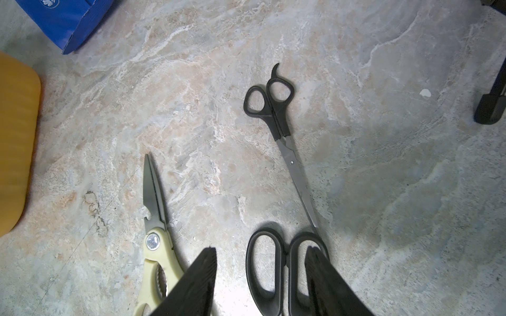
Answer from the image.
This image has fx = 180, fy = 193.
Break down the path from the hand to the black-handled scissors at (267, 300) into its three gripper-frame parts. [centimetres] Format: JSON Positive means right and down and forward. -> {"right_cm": 0.9, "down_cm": 8.4, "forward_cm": 2.3}
